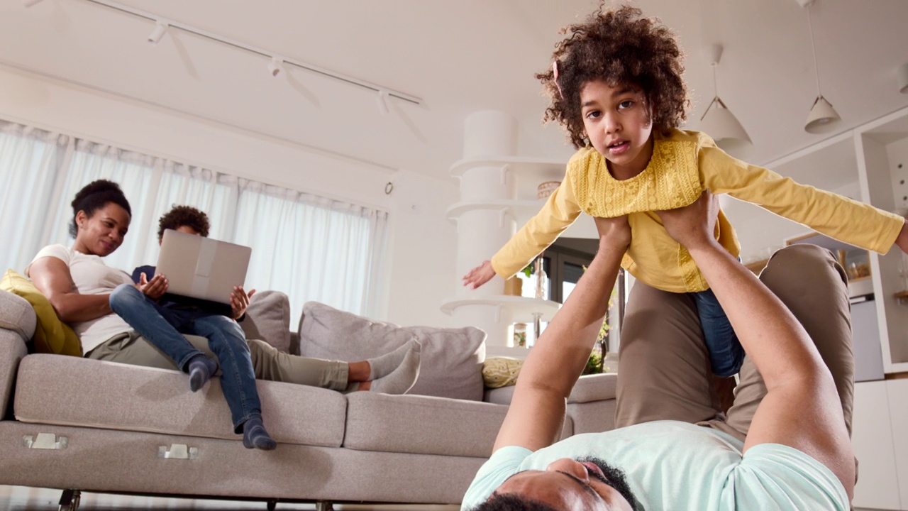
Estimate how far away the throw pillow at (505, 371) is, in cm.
289.6
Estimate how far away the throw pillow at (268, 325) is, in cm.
267.4
